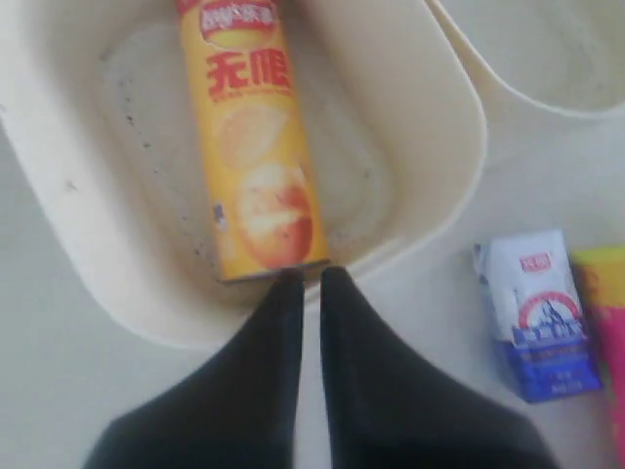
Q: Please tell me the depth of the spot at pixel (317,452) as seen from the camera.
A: 32 centimetres
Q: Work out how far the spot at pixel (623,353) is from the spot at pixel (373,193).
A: 18 centimetres
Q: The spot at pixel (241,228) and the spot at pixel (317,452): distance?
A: 17 centimetres
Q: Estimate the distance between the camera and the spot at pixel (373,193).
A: 34 centimetres
